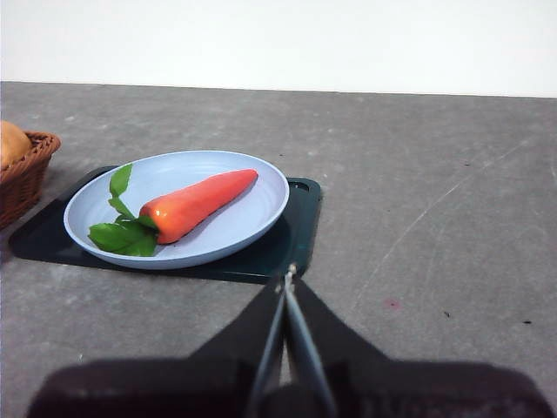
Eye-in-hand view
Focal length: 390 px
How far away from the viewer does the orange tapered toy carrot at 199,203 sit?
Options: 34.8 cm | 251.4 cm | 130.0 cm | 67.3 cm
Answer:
34.8 cm
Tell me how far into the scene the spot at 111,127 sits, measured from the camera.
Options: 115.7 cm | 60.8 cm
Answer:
60.8 cm
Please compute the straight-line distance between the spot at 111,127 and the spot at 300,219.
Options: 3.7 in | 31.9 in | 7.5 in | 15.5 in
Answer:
15.5 in
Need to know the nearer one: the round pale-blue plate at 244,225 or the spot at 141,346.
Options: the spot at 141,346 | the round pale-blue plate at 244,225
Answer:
the spot at 141,346
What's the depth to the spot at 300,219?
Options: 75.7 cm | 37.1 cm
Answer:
37.1 cm
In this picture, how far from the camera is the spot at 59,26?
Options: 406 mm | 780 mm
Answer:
780 mm
